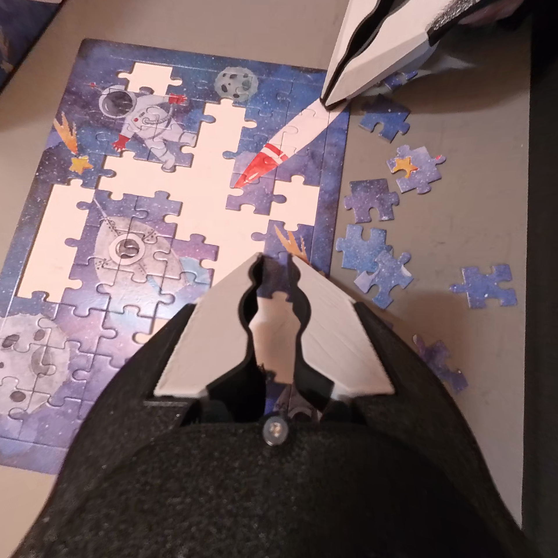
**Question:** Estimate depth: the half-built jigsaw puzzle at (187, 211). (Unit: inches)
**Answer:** Its depth is about 6.5 inches.

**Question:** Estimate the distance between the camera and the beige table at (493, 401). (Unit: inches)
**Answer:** Somewhere near 5.6 inches.

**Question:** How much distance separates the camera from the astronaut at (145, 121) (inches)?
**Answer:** Somewhere near 6.9 inches.

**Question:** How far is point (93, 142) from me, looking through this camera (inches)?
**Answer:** Its depth is about 6.7 inches.

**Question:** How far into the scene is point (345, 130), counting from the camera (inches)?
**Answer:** About 6.8 inches from the camera.

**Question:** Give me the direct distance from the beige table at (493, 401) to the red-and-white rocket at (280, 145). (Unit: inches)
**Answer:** About 8.6 inches apart.

